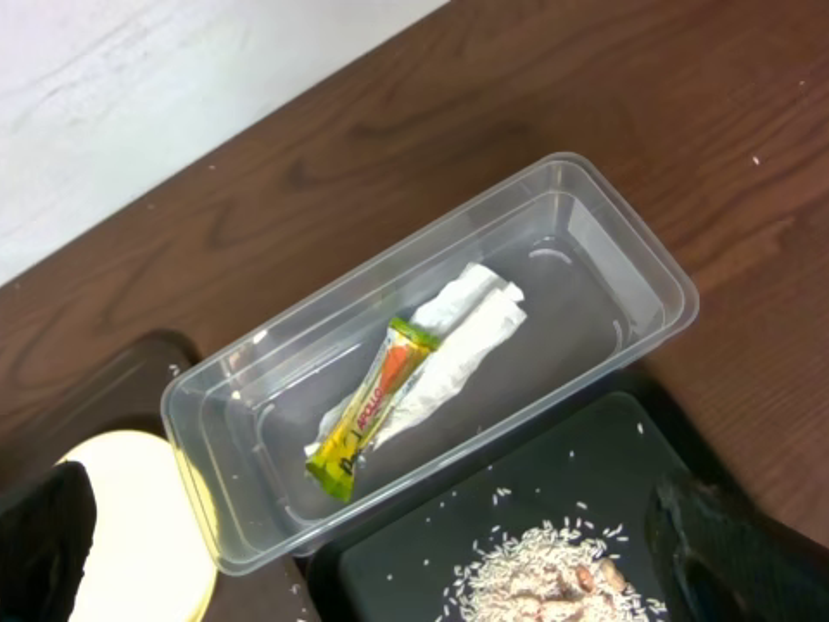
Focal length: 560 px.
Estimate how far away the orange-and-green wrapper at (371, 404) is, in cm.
40.7
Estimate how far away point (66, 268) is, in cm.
56.5
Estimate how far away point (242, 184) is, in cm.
53.7
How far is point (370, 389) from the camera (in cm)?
41.4
